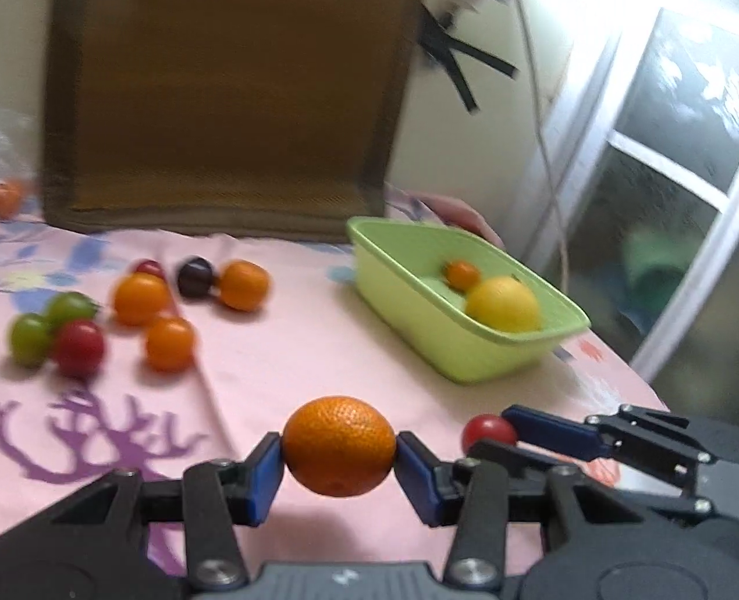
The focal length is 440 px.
[request] Which one's further back, the spot at pixel (136,175) or the light green tub near (469,349)?
[reply] The spot at pixel (136,175)
[request] Nearer to camera: the yellow lemon near (504,304), or the spot at pixel (36,490)?
[reply] The spot at pixel (36,490)
[request] Estimate the real-world distance between the spot at pixel (613,390) and the yellow lemon near (504,304). I need it in m.
[reply] About 0.165 meters
[request] Can you tell me whether the small orange fruit near (463,275) or the red tomato near (487,434) is closer to the camera?
[reply] The red tomato
[request] Report the point-to-point distance between the red tomato near (487,434) and the light green tub near (469,349). I need it in m.
[reply] About 0.101 meters
[request] what is distance of the spot at pixel (476,482) to the camera
I need it in m.
[reply] About 0.088 meters
[request] Estimate depth: the spot at pixel (297,317). I need it in m.
[reply] About 0.291 meters
